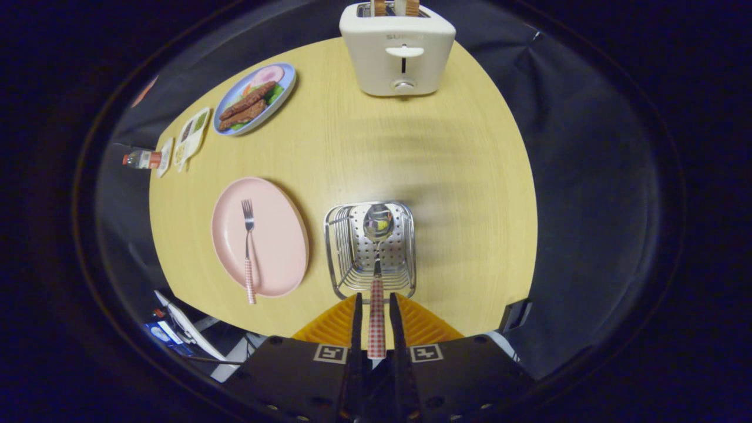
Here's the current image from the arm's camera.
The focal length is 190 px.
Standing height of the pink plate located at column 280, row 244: 0.8 in
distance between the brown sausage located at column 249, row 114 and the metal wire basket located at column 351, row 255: 12.6 in
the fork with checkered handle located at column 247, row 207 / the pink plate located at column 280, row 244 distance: 3.8 in
